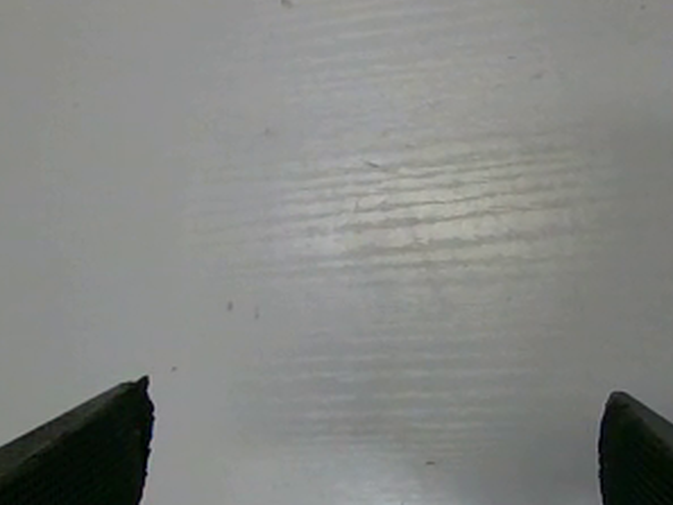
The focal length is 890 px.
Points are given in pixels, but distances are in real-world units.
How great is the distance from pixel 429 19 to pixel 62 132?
0.389 feet

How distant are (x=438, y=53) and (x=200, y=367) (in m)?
0.117

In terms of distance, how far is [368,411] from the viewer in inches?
10.08

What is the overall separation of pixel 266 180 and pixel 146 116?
0.043 meters

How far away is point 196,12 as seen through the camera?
0.278 meters

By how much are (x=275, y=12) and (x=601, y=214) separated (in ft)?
0.374

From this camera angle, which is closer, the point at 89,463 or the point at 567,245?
the point at 89,463

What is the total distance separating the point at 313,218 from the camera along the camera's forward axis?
26.5cm

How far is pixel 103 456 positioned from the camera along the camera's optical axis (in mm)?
128

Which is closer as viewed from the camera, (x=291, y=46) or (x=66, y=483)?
(x=66, y=483)

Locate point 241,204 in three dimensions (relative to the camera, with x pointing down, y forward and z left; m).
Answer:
(-0.014, 0.270, 0.028)

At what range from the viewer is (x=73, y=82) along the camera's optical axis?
285 millimetres

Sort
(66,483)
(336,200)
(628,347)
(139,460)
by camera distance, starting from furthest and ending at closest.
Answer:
(336,200) → (628,347) → (139,460) → (66,483)

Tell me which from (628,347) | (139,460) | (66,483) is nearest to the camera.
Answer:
(66,483)

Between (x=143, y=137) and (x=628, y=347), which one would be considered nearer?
(x=628, y=347)

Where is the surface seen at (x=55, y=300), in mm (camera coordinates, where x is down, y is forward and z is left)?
(15, 280, 86)

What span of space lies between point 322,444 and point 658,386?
9.7 cm

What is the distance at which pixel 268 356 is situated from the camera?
264mm

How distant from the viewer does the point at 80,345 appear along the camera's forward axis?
10.92 inches

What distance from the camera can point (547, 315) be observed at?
9.73 inches

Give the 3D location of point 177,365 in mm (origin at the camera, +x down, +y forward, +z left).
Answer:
(34, 270, 47)

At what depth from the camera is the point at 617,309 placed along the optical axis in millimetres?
243

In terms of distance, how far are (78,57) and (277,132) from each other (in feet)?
0.227
